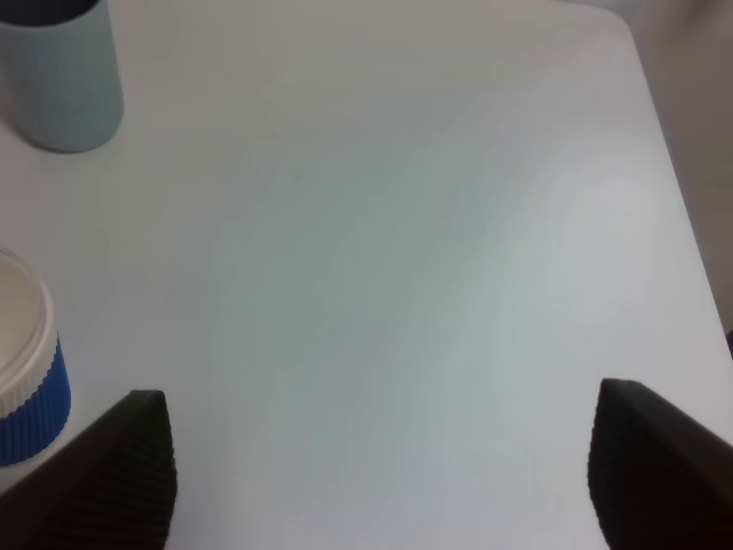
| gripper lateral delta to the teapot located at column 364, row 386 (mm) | No teapot in view. |
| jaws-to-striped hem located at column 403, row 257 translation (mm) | Not visible. |
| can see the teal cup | Yep. |
